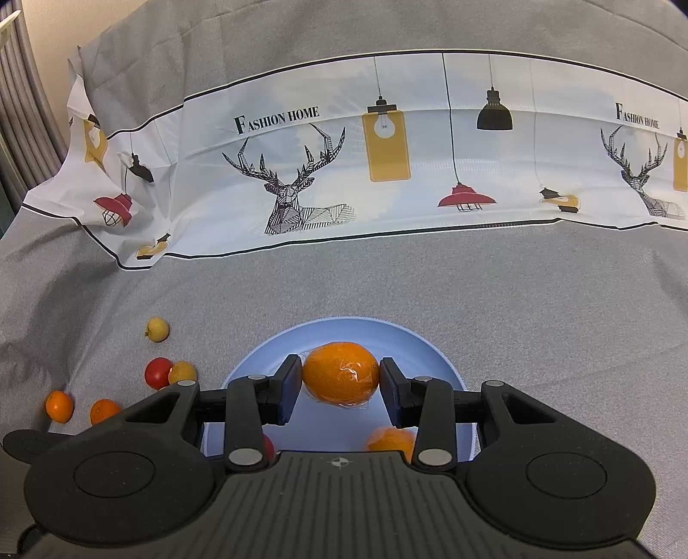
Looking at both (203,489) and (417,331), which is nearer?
(203,489)

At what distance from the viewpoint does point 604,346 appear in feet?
0.731

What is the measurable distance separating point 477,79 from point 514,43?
0.093 metres

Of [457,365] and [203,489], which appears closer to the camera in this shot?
[203,489]

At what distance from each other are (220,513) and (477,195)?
0.452 metres

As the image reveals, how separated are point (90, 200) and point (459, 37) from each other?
581 mm

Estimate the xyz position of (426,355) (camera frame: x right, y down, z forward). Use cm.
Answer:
(6.7, 5.3, 24.4)

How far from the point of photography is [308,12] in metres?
0.327

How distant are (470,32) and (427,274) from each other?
1.181 ft

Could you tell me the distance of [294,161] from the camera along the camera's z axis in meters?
0.470

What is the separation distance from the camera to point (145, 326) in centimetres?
33.8

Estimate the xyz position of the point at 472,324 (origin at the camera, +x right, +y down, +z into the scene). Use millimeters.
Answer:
(119, 33, 275)

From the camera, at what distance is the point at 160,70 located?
37.5cm

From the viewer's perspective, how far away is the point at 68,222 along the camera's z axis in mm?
311

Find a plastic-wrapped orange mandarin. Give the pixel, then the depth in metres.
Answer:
[341,373], 0.131 metres

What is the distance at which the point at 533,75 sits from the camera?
1.098 feet

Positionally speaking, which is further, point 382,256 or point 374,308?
point 382,256

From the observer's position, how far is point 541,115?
36.8cm
